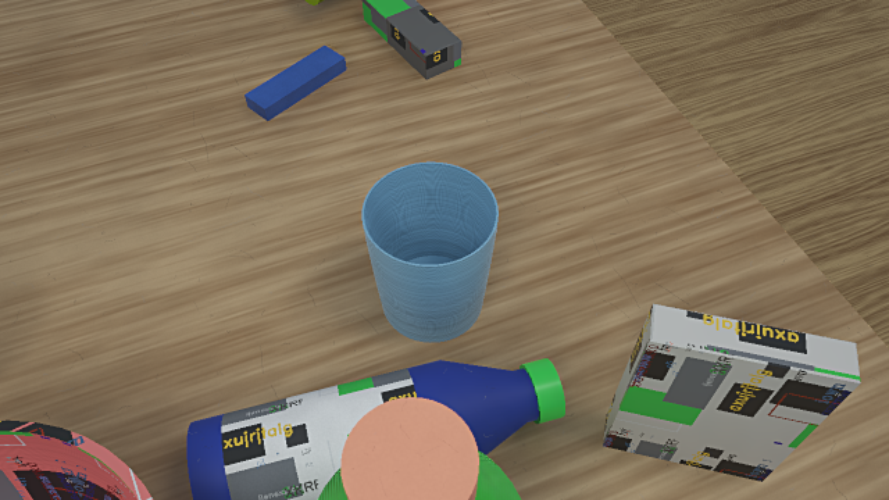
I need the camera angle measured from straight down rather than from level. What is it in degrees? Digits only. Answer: 37
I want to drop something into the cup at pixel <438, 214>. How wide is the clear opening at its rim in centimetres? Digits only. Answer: 6.6
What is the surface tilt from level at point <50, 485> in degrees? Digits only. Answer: 67
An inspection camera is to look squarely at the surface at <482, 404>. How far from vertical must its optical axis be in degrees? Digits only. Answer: 31
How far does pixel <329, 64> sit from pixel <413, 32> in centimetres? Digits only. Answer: 6.7
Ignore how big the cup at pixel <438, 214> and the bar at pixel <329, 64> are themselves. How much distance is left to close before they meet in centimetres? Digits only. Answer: 16.2
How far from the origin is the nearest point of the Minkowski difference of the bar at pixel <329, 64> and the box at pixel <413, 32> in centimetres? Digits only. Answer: 4.3
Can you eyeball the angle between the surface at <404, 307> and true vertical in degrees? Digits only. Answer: 4
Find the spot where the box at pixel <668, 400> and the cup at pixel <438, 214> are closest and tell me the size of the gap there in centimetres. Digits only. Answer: 8.4
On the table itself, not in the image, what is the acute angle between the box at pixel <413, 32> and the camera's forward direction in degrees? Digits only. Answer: 34
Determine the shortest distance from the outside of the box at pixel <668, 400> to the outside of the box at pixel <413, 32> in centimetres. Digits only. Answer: 28.7
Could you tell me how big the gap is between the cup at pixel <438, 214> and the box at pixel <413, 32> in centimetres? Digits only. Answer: 16.5
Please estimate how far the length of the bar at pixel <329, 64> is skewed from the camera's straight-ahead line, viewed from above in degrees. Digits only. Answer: 42
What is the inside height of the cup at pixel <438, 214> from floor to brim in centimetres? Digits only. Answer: 7.6
